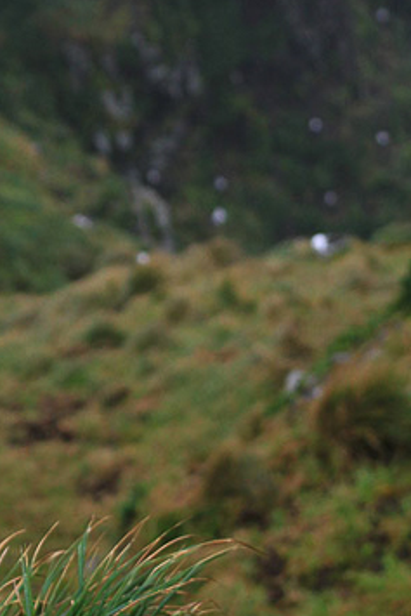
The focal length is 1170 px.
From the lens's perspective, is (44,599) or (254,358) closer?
(44,599)

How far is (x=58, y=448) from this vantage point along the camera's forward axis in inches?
601

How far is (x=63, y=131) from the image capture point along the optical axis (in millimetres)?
82962

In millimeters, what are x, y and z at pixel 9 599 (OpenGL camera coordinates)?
(-663, -980, -3903)

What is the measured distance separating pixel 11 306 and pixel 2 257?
20408mm

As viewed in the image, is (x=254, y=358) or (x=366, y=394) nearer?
(x=366, y=394)

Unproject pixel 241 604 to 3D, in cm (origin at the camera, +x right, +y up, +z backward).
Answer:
(26, -215, -830)

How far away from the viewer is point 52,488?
14.0 metres

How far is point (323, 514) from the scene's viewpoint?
9.33 metres

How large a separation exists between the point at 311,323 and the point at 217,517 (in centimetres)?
651

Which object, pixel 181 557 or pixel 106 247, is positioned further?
pixel 106 247

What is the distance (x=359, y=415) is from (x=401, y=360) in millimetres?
1737

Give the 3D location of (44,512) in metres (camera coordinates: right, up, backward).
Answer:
(-1.84, -2.33, -13.27)

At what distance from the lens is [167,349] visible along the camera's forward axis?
58.7ft

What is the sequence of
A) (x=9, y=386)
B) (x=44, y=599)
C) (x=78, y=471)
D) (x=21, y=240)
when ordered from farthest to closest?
(x=21, y=240), (x=9, y=386), (x=78, y=471), (x=44, y=599)

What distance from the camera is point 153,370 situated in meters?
17.1

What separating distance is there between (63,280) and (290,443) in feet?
116

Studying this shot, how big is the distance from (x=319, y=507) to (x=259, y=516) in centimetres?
88

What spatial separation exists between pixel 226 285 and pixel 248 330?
276cm

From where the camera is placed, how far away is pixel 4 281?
4454cm

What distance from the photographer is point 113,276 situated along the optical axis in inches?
921

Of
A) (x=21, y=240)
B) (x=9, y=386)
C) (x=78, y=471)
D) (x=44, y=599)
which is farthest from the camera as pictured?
(x=21, y=240)

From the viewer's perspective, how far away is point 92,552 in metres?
4.40
